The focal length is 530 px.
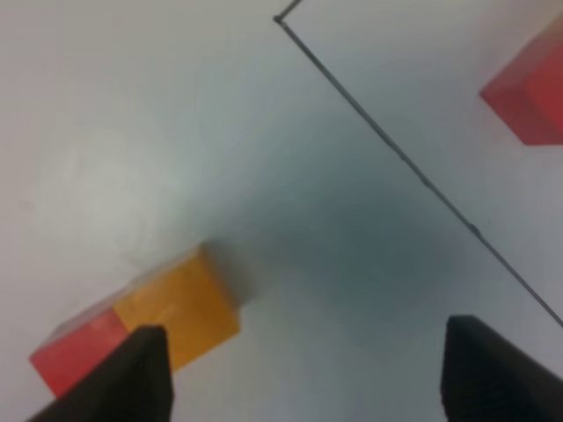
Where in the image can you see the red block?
(75, 352)

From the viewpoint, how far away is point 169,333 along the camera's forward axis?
0.755ft

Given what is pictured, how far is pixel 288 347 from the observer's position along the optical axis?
10.83 inches

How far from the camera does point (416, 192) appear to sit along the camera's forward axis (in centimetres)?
27.5

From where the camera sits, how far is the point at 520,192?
10.91 inches

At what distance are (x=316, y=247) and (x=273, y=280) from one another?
2.8 cm

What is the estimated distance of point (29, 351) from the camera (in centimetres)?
25.9

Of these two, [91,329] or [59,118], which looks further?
[59,118]

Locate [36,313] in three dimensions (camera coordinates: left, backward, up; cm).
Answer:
(11.8, -25.8, -4.8)

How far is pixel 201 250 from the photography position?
0.858ft

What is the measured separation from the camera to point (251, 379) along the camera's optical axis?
0.274 meters

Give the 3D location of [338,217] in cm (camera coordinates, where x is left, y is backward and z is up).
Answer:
(-2.8, -27.2, -0.3)

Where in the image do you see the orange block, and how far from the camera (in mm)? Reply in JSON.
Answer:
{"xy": [179, 312], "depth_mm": 230}

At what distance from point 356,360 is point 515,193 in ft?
0.388

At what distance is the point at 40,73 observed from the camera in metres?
0.249

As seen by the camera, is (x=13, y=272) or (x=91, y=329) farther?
(x=13, y=272)

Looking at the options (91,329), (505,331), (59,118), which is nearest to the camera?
(91,329)

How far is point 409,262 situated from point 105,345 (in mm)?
152

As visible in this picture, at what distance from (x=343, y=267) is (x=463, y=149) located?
8.6 centimetres
